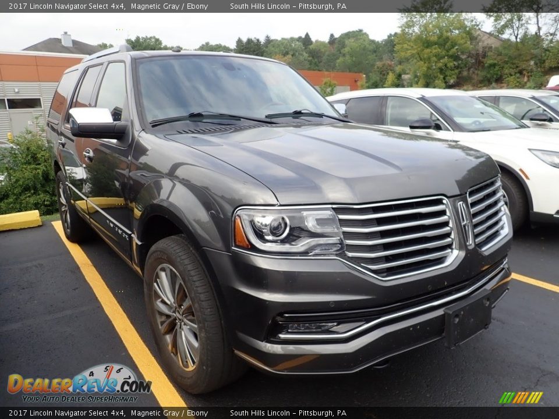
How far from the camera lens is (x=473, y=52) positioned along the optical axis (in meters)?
44.2

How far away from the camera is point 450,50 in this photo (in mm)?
42375

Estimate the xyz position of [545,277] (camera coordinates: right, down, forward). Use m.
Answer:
(2.51, 0.64, 4.14)

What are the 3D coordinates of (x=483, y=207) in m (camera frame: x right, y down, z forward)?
(1.13, -0.01, 2.45)

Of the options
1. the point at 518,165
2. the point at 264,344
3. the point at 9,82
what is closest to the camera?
the point at 264,344

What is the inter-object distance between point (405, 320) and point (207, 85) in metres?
2.22

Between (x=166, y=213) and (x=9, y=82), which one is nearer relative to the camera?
(x=166, y=213)

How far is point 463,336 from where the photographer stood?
214 cm

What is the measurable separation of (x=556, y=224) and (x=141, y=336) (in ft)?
15.4

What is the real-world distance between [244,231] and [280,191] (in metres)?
0.24

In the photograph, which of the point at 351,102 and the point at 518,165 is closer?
the point at 518,165

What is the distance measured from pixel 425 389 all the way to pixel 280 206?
59.2 inches

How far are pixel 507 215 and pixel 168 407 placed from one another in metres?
2.34

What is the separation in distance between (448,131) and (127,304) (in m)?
4.40

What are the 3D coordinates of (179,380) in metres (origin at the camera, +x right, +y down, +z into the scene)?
(-0.57, 0.97, 2.49)

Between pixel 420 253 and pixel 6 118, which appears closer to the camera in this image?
pixel 420 253

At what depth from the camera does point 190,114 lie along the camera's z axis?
3062mm

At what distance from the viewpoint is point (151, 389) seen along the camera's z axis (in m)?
2.63

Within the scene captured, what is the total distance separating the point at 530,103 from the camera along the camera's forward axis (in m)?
7.59

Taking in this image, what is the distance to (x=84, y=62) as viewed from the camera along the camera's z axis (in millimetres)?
4629

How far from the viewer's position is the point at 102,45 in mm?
65000

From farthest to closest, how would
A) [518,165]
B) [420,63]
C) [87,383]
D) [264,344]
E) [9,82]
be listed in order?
[420,63] → [9,82] → [518,165] → [87,383] → [264,344]

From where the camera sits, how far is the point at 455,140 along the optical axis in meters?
5.51
